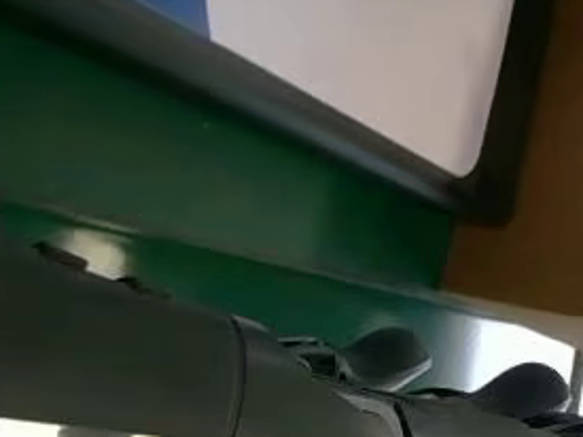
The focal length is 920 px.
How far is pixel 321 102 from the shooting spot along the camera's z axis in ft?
1.207

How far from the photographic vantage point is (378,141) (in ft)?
1.315

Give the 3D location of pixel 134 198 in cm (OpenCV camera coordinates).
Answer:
(-5.3, -0.8, 35.0)

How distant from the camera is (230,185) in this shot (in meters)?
0.383

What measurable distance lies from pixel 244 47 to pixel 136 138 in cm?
5.0

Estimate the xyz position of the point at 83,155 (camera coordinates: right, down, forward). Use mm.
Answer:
(-66, -22, 330)

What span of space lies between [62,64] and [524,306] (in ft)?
0.899

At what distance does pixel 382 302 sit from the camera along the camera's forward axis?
50.8cm

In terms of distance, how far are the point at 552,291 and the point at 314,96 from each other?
0.617 feet

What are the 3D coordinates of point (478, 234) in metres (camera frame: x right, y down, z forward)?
(0.104, 0.009, 0.507)

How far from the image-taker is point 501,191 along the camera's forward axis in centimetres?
48.4

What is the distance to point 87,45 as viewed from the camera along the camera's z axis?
0.304m

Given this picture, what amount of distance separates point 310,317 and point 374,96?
0.418 ft

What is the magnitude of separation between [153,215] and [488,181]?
0.192 meters

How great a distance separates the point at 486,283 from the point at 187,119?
21.3cm

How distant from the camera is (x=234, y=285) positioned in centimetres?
41.9

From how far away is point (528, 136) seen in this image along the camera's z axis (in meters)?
0.498

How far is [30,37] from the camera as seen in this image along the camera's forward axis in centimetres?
30.4
